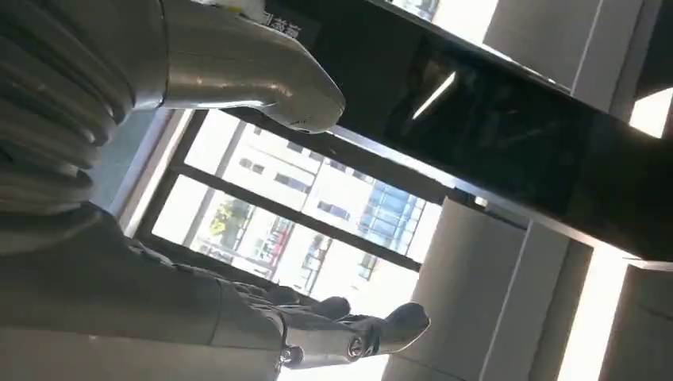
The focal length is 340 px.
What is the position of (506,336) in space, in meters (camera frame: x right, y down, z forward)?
(1.210, 1.033, 2.437)

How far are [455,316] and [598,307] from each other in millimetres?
1079

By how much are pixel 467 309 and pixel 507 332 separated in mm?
300

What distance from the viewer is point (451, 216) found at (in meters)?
2.65

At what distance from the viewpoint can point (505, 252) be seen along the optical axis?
2638 mm

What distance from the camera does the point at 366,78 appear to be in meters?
0.38

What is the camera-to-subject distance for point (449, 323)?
2.51 meters

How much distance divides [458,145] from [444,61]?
9.6 cm

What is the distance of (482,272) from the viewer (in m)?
2.59

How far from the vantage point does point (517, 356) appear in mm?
2427

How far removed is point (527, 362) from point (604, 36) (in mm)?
2936

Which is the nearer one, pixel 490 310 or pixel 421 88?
pixel 421 88

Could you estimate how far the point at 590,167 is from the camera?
394 mm

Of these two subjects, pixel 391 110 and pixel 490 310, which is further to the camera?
pixel 490 310

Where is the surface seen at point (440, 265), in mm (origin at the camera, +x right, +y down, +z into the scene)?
(766, 545, 2567)

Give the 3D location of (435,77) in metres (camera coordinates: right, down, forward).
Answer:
(0.109, -0.129, 0.383)

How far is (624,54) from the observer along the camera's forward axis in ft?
10.18

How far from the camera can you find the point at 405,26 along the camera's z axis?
1.256 feet

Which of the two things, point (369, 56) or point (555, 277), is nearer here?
point (369, 56)

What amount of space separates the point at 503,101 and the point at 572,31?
368.9 cm

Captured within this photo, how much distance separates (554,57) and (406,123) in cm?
354.3
